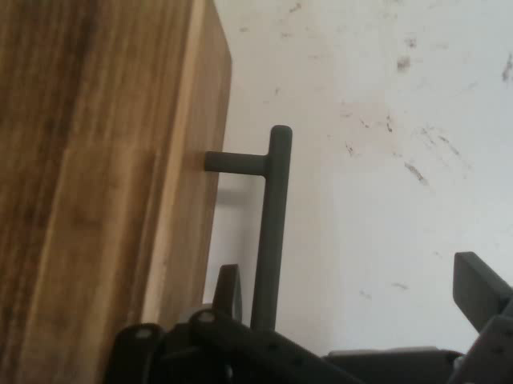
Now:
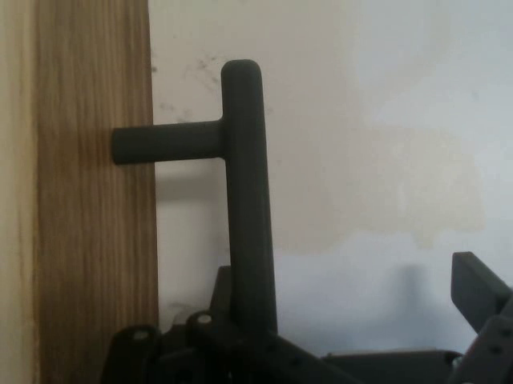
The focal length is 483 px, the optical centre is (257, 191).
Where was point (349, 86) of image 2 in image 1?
out of view
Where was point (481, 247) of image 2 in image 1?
out of view
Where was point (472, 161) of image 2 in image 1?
out of view
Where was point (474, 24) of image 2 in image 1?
out of view
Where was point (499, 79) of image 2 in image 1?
out of view
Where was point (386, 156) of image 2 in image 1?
out of view
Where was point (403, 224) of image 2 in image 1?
out of view
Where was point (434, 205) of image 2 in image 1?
out of view
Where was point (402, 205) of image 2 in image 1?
out of view
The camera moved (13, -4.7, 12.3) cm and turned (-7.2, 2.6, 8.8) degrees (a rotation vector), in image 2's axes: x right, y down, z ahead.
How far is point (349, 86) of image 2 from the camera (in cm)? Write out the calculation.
Match in image 1: out of view, so can't triangulate
Depth by eye ≈ 24.3 cm
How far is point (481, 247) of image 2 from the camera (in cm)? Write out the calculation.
Match in image 1: out of view, so can't triangulate
Depth by eye ≈ 22.8 cm
